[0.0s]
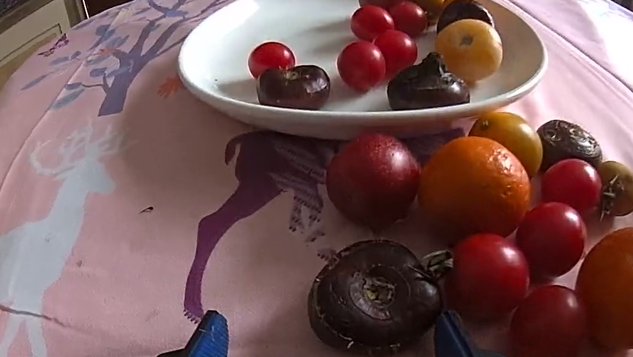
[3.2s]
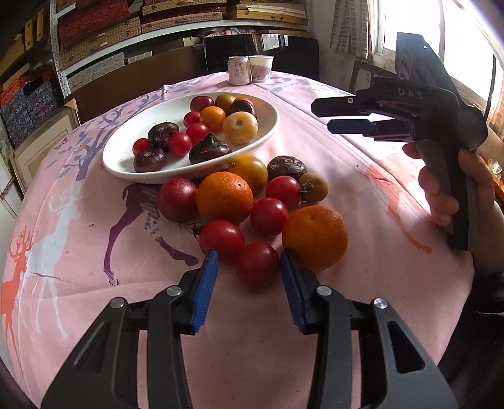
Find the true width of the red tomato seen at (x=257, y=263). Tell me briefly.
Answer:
29 mm
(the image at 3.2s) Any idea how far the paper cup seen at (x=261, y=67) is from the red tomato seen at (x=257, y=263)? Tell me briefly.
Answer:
Estimated: 551 mm.
